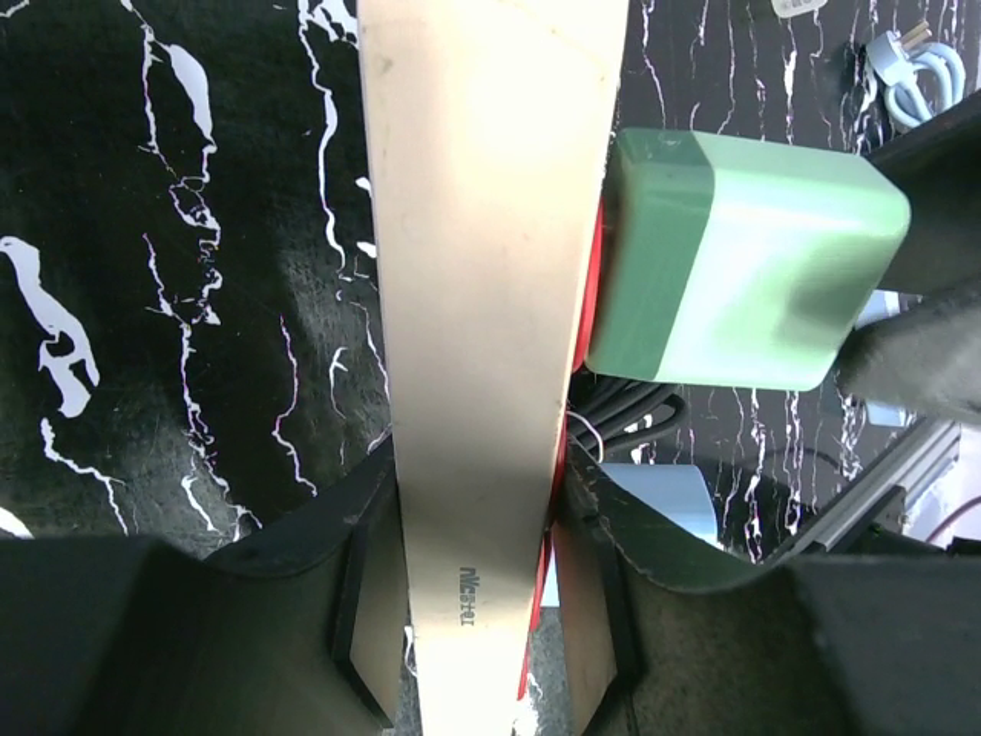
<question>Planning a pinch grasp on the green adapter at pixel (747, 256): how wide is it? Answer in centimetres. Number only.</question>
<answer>4.4</answer>
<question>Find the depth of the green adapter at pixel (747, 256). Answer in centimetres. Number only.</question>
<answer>9.1</answer>
